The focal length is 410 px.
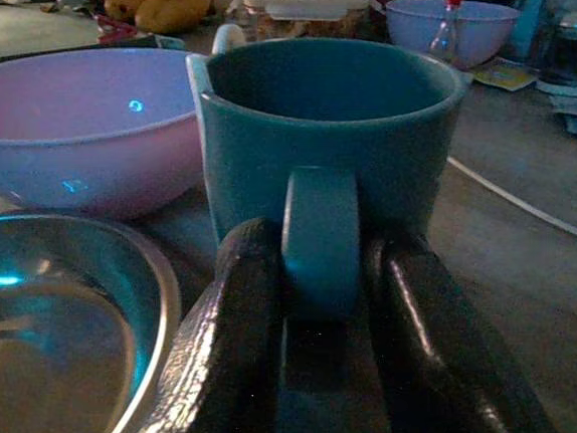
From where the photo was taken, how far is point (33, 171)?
154mm

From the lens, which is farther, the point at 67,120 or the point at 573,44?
the point at 573,44

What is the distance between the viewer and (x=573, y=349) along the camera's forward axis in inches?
5.76

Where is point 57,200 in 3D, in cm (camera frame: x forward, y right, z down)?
(16.7, -9.3, -0.7)

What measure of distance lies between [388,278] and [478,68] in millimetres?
399

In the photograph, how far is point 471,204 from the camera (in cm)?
22.7

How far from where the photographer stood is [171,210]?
0.215 metres

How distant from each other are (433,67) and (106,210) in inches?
5.56

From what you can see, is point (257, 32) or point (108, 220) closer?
point (108, 220)

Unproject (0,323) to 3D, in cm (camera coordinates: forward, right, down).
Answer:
(15.9, -11.0, 4.1)

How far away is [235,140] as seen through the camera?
0.095m

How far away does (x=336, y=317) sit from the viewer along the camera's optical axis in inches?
3.08

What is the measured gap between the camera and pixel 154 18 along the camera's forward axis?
52.7 centimetres

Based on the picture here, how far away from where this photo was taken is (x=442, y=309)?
2.39 inches

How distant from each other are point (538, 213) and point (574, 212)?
2.1 cm

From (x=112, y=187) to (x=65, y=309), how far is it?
2.01 inches

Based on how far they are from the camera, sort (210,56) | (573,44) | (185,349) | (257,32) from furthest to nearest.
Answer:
(257,32) → (573,44) → (210,56) → (185,349)

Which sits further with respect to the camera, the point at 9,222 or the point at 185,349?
the point at 9,222

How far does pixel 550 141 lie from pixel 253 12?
1.004ft

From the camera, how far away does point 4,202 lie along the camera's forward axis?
0.234m

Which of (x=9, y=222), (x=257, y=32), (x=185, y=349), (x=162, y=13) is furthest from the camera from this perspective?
(x=162, y=13)

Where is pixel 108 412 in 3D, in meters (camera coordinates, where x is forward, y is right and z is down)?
(0.130, -0.057, 0.062)

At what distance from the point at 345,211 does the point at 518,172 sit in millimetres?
225
